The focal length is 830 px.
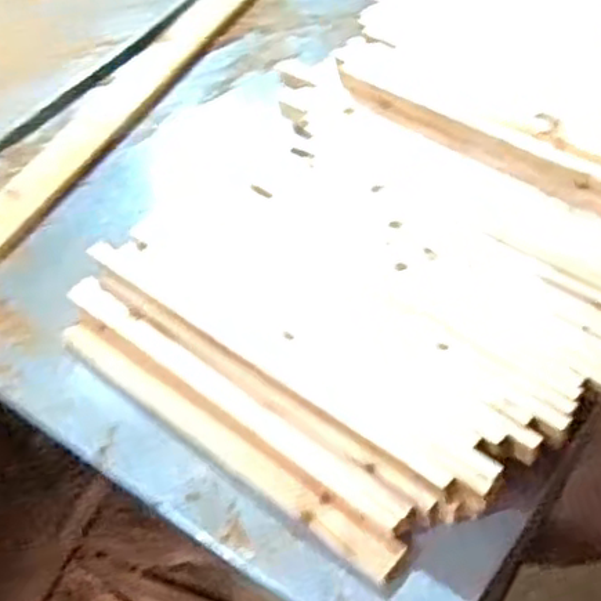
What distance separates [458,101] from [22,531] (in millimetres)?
1061

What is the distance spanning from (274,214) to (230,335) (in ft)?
0.59

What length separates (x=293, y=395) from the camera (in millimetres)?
873

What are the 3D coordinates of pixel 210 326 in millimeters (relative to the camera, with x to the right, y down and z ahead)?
(-100, 30, 937)

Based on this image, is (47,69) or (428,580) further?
(47,69)

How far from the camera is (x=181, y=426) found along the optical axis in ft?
2.99

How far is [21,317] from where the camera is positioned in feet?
3.48

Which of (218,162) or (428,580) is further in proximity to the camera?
(218,162)

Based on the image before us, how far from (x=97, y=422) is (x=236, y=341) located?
0.596 ft

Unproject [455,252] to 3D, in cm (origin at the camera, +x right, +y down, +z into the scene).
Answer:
(17.6, -5.5, 93.1)

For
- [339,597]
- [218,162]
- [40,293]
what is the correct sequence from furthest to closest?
1. [218,162]
2. [40,293]
3. [339,597]

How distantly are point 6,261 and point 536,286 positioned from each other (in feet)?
2.27

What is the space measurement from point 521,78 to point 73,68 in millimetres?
709

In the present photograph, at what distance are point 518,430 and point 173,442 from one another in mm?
370

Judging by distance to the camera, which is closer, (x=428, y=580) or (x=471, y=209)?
(x=428, y=580)

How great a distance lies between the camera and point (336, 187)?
1.04 metres

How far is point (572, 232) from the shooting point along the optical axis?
3.025 ft

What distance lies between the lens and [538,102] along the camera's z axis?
1.05m

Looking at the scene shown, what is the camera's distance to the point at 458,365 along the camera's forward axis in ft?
2.76

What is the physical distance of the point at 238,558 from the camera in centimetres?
83.3

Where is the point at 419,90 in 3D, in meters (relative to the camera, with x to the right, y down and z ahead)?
(0.158, -0.277, 1.098)

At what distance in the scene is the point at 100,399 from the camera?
37.28 inches

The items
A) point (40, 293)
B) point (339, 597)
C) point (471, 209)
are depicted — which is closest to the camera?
point (339, 597)
